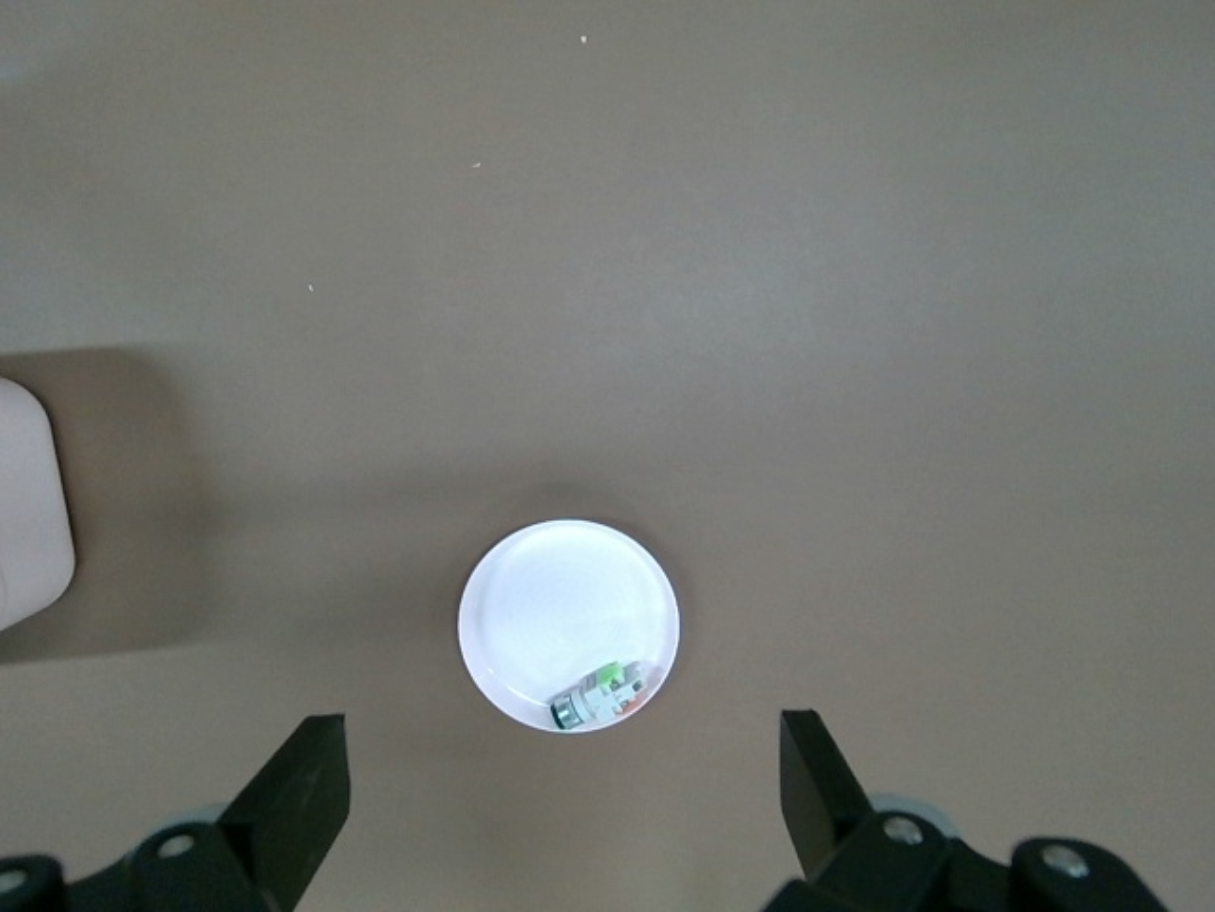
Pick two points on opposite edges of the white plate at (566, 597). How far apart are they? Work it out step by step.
True span ≈ 18.4 cm
Edges: (462, 652), (673, 591)
Span in pixels = √((673 − 462)² + (652 − 591)²) = 220 px
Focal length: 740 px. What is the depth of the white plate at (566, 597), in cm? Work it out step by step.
Depth = focal length × true span / span in pixels = 740 × 18.4 / 220 = 61.9 cm
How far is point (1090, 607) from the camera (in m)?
0.63
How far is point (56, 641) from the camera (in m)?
0.63
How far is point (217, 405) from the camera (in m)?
0.60
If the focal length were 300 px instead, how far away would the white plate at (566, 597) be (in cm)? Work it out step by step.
Depth = focal length × true span / span in pixels = 300 × 18.4 / 220 = 25.1 cm
